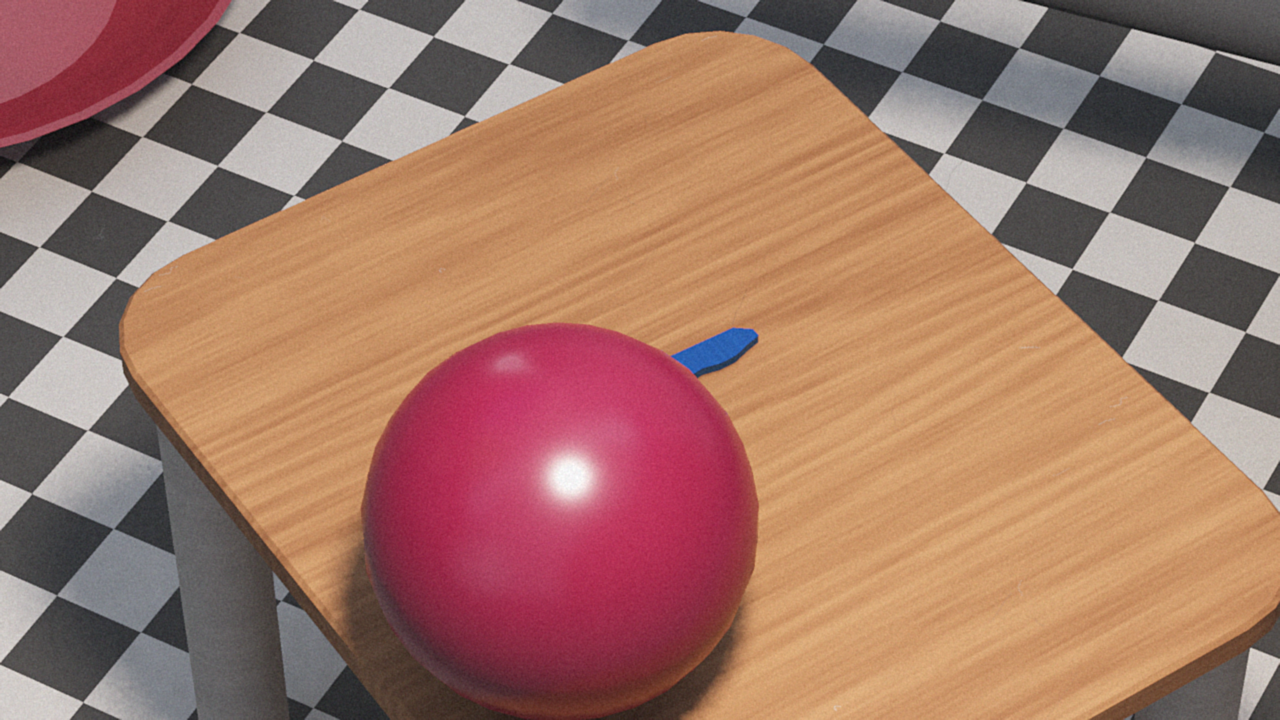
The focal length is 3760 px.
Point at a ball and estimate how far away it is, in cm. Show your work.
Position in the image: (560, 522)
Opposite edges: (362, 521), (757, 521)
Size in the image = 757 - 362 = 395 px
Actual size ~ 6.5 cm
Depth = focal length * actual size / size in the image = 3760 * 6.5 / 395 = 61.9 cm
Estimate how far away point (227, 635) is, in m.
0.761
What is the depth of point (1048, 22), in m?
0.978
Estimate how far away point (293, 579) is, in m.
0.668
